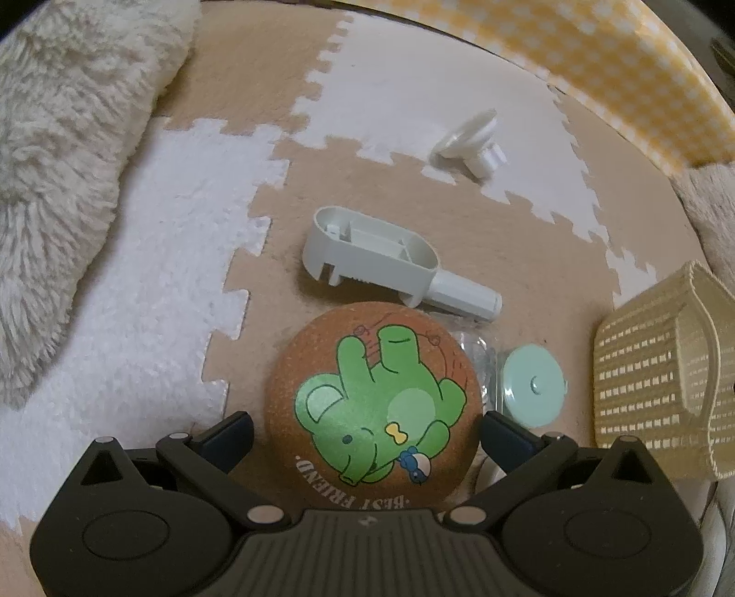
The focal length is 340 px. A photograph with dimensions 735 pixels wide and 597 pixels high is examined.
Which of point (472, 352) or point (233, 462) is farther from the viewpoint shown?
point (472, 352)

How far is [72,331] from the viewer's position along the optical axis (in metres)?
0.13

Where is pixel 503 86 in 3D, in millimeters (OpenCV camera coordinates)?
(157, -285, 293)

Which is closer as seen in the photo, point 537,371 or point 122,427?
point 122,427

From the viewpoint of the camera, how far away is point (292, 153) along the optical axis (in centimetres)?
19.5

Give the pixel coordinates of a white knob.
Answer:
(473,143)

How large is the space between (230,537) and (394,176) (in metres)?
0.22

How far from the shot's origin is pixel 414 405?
0.13 meters

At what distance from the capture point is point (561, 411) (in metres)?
0.19

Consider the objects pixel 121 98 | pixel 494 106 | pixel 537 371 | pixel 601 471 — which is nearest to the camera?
pixel 601 471

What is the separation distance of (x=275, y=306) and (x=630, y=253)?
0.34 m

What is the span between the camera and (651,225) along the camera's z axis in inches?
11.90

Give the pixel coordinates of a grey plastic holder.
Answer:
(381, 262)

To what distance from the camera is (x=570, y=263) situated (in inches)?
9.07

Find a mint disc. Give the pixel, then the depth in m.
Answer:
(533, 386), 0.177 m

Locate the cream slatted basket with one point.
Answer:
(662, 386)

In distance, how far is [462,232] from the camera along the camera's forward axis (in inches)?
8.23

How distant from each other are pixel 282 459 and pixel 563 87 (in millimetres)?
556

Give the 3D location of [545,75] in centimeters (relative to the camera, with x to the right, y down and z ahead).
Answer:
(25.1, -36.4, 32.7)

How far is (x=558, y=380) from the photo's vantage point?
18.2cm

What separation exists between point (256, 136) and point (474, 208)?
15.7 centimetres
